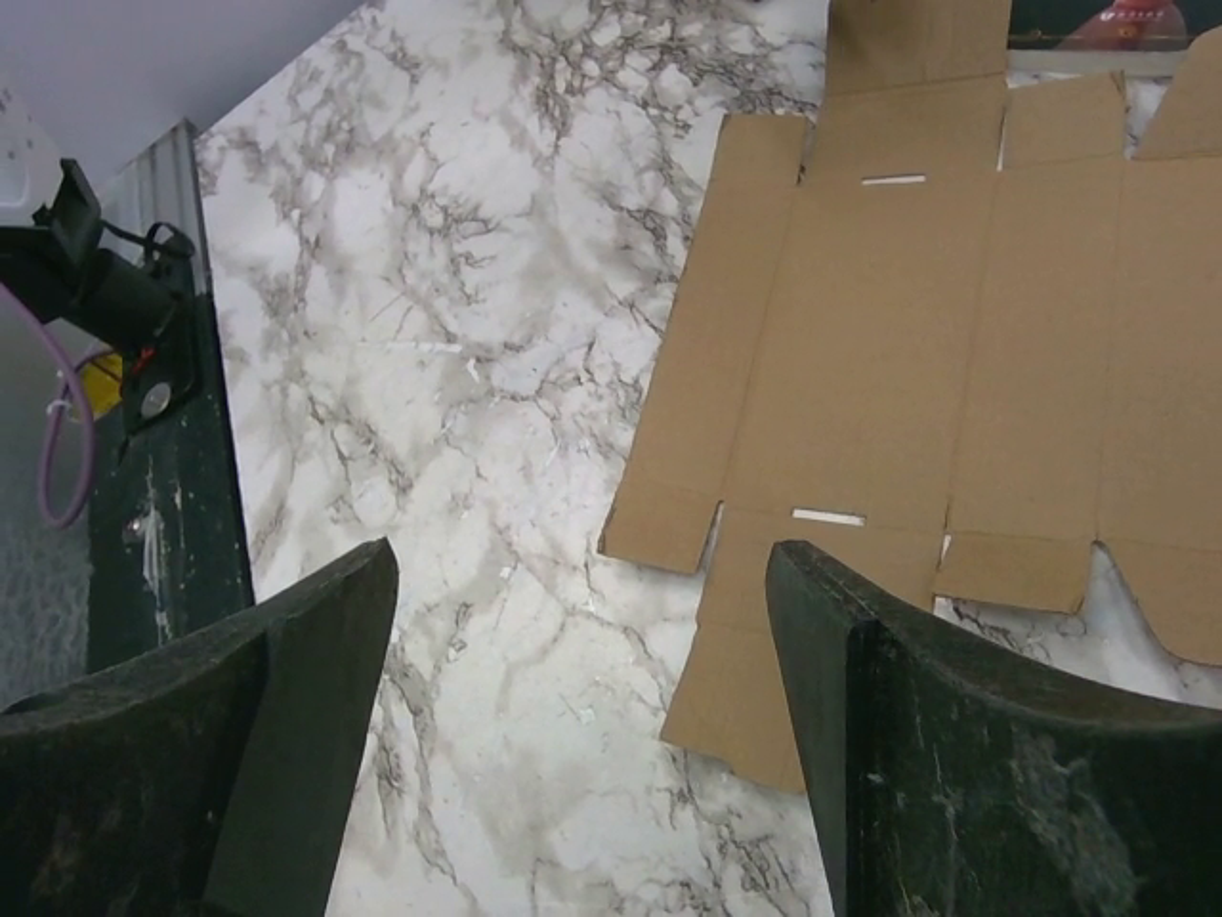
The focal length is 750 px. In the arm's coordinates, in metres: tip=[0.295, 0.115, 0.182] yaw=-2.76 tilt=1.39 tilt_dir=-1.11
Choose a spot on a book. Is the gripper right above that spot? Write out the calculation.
Book: pixel (1058, 37)
Spot straight below the gripper: (771, 702)
Error right in the picture ≈ 0.174 m
Error up in the picture ≈ 0.279 m
Picture right, in the arm's axes = (cos(yaw), sin(yaw)) = (cos(-2.76), sin(-2.76)) = (-0.928, -0.372)
Picture up, in the arm's axes = (-sin(yaw), cos(yaw)) = (0.372, -0.928)
Move = error right × picture right + error up × picture up = 0.174 × (-0.928, -0.372) + 0.279 × (0.372, -0.928) = (-0.058, -0.324) m
New position = tip + move = (0.295, 0.115) + (-0.058, -0.324) = (0.237, -0.209) m
Length of the move = √((-0.058)² + (-0.324)²) = 0.329 m
Lined up (within 0.02 m)? 0.329 ≥ 0.02, so no
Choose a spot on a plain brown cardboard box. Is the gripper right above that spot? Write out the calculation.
Plain brown cardboard box: pixel (961, 358)
Spot straight below the gripper: (771, 702)
Error right in the picture ≈ 0.096 m
Error up in the picture ≈ 0.130 m
Picture right, in the arm's axes = (cos(yaw), sin(yaw)) = (cos(-2.76), sin(-2.76)) = (-0.928, -0.372)
Picture up, in the arm's axes = (-sin(yaw), cos(yaw)) = (0.372, -0.928)
Move = error right × picture right + error up × picture up = 0.096 × (-0.928, -0.372) + 0.130 × (0.372, -0.928) = (-0.041, -0.156) m
New position = tip + move = (0.295, 0.115) + (-0.041, -0.156) = (0.254, -0.041) m
Length of the move = √((-0.041)² + (-0.156)²) = 0.161 m
Lined up (within 0.02 m)? 0.161 ≥ 0.02, so no
